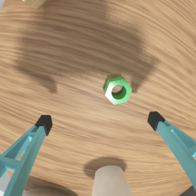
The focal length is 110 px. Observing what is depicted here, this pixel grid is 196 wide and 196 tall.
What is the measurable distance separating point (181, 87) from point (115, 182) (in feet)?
0.572

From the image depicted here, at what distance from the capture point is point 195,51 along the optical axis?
115mm

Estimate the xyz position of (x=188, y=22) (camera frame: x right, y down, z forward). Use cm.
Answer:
(13.2, -11.1, 10.0)

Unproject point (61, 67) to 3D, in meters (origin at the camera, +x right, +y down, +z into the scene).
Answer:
(-0.040, -0.034, 0.119)

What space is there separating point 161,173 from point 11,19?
1.372 feet

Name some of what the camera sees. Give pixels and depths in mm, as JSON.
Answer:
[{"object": "cup", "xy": [111, 193], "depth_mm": 120}, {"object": "nut", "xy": [121, 96], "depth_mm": 126}]

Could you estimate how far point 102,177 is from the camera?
0.512ft

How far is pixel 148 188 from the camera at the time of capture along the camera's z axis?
0.240m

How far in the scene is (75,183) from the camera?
202 mm

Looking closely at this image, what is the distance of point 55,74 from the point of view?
120 millimetres

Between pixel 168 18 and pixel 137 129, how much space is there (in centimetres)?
15.9

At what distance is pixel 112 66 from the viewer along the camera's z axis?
122mm

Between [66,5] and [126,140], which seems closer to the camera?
[66,5]

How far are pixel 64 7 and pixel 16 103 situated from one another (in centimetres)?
13.9

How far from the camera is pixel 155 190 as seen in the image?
0.842ft

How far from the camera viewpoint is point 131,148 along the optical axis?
0.166 m

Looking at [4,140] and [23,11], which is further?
[4,140]
